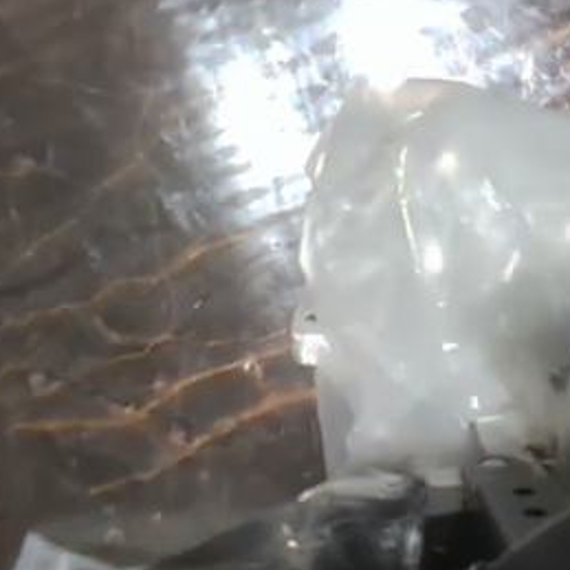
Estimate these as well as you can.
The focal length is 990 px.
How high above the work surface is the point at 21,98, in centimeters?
0.0 centimeters.
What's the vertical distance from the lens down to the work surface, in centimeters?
26.9 centimeters.
